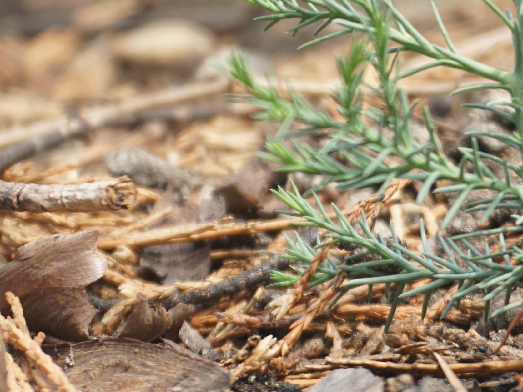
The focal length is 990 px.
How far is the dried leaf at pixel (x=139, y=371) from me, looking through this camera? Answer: 18.8 centimetres.
